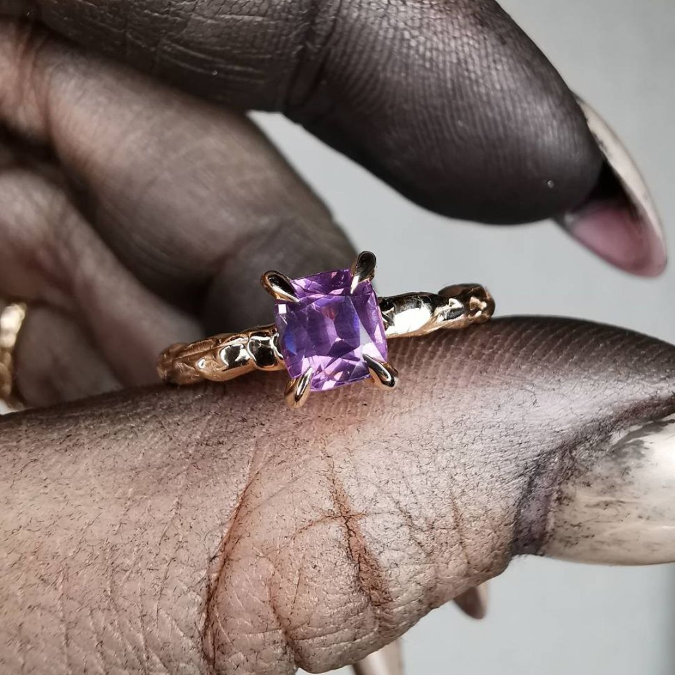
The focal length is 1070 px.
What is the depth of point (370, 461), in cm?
6.0
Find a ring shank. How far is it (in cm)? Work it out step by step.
Position in the image: (268, 351)
Endpoints: (157, 370), (492, 300)
Size in the image = sqrt((492 - 157)**2 + (370 - 300)**2) = 342 px
Physical size ~ 2.0 cm
Depth = focal length * physical size / size in the image = 1070 * 2.0 / 342 = 6.3 cm
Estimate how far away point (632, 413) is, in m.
0.062
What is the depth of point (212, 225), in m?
0.082
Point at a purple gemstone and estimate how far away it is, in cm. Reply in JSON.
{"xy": [330, 329], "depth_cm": 6.1}
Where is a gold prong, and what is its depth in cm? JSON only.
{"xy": [363, 269], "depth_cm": 6.1}
